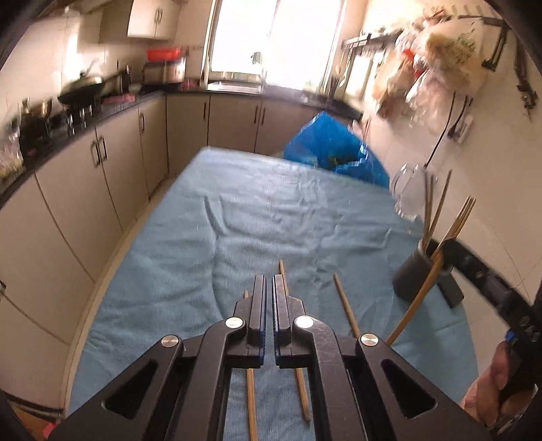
how far away is the spot at (253, 144) from the camera in this shot
A) 86.1 cm B) 145.8 cm
Answer: B
Please determine whether the blue plastic bag at (335, 149) is closer to the camera than the blue cloth at (271, 221).
A) Yes B) No
Answer: B
What's the distance from my viewpoint to the spot at (112, 350)?
A) 10.1 cm B) 16.7 cm
Answer: B
Under 71 cm from the camera, the dark cup at (412, 275)?
A) Yes B) No
Answer: A
what is distance of the spot at (442, 235) to the camera
A) 81.6 cm B) 53.1 cm
Answer: B
